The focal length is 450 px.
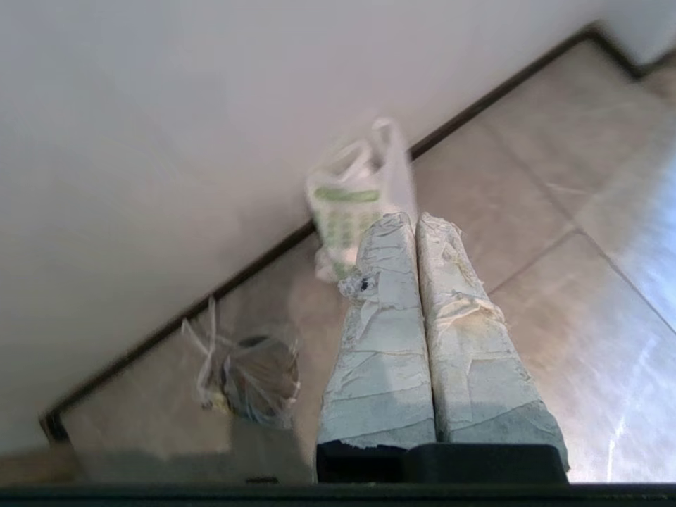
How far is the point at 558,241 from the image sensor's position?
0.993m

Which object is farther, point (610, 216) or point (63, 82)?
point (610, 216)

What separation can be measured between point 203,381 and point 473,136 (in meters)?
0.828

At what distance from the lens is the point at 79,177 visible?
0.580 m

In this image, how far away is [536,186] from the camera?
1.036 m

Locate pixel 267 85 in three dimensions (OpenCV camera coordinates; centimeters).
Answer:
(-9.5, -23.0, 63.5)

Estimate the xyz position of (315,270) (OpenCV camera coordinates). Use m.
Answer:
(-0.051, 0.040, 1.081)

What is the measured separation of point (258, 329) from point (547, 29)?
0.917m

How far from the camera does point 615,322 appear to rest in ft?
3.042

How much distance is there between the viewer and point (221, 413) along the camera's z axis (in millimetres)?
1031

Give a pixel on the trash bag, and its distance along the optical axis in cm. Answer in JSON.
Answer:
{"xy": [350, 204], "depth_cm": 90.2}

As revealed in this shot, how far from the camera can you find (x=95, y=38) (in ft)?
1.492

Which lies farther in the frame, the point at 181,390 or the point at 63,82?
the point at 181,390

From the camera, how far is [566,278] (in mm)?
970

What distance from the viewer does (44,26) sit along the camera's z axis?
16.65 inches

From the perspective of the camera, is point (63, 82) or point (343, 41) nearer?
point (63, 82)

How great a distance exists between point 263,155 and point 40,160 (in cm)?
31.3

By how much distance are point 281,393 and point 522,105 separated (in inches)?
34.68
